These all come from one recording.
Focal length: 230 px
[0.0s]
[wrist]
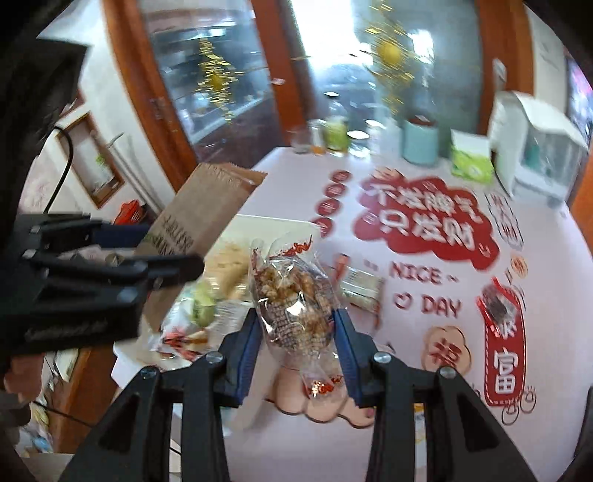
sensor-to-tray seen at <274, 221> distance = 361 mm
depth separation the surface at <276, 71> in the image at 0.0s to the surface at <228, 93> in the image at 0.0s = 151 mm
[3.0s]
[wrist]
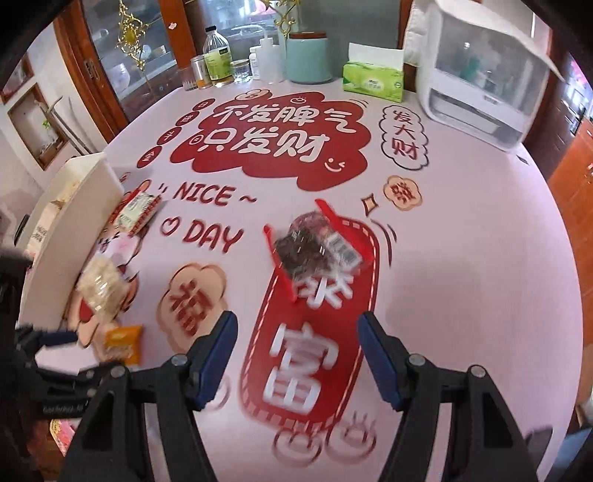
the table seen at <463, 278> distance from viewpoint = 188 mm
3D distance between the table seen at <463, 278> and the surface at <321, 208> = 171 mm
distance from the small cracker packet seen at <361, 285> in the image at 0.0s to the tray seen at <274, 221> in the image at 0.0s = 168 mm
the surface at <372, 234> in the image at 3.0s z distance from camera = 219 mm
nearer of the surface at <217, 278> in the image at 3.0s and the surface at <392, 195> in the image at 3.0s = The surface at <217, 278> in the image at 3.0s
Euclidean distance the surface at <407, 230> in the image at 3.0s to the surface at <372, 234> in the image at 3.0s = 41 mm
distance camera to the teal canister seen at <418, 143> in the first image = 499 mm
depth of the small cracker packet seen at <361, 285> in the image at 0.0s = 329 mm
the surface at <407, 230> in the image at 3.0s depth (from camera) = 219 mm
